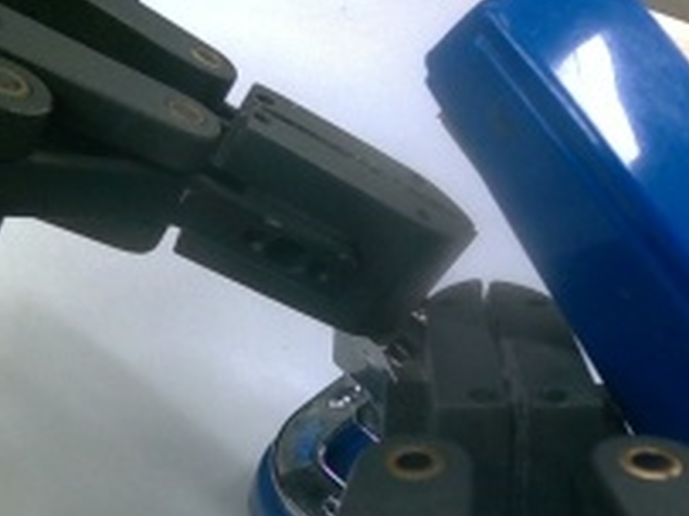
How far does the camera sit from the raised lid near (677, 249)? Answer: 64mm.
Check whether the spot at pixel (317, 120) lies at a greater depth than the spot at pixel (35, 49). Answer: Yes.
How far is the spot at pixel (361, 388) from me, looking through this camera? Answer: 140mm.
